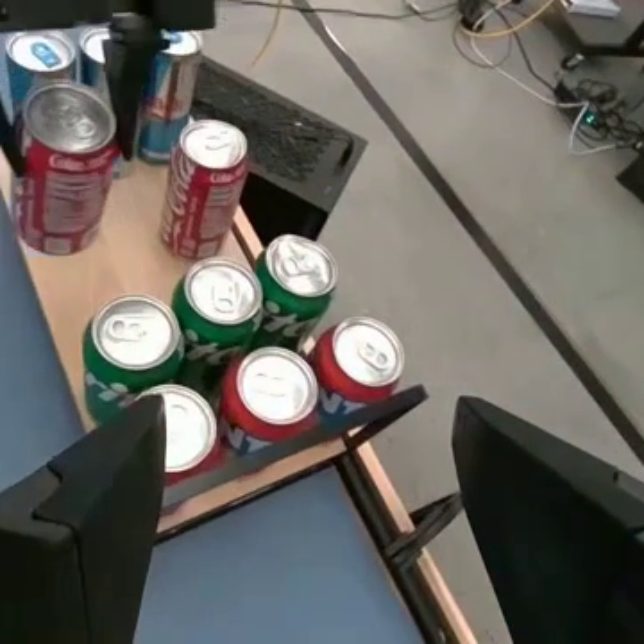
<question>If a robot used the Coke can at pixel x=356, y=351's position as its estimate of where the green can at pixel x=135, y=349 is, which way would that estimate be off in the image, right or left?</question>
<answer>right</answer>
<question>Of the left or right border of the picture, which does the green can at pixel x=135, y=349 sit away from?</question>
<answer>right</answer>
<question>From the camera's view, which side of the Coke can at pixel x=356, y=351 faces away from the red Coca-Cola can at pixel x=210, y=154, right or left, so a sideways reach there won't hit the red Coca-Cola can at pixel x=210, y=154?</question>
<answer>right</answer>
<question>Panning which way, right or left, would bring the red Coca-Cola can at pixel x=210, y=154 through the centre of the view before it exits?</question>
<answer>left</answer>
